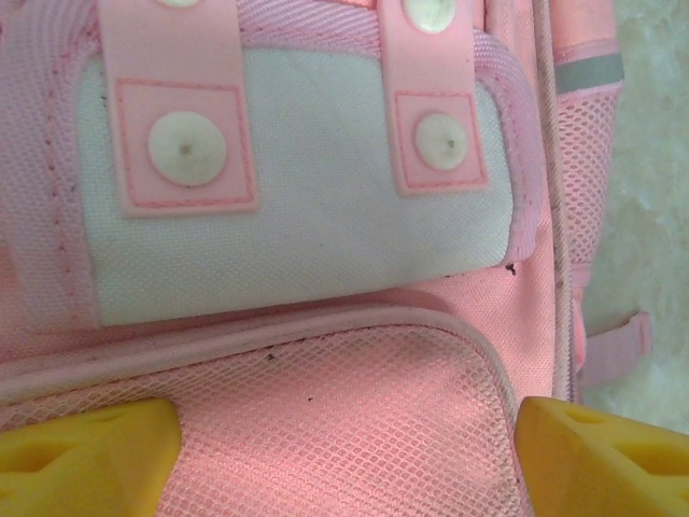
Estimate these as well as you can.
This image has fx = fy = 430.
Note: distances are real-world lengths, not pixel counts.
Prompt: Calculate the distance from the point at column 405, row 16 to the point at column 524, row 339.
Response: That's roughly 9.2 centimeters.

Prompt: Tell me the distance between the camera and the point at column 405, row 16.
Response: Estimated at 9.9 centimeters.

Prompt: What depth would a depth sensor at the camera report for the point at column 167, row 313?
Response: Close to 7.9 centimeters.

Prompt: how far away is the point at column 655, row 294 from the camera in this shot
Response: Estimated at 25.9 centimeters.

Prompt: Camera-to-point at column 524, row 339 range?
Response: Close to 12.2 centimeters.

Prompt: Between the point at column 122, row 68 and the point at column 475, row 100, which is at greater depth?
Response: I think the point at column 475, row 100.

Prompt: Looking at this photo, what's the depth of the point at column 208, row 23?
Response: Roughly 8.1 centimeters.

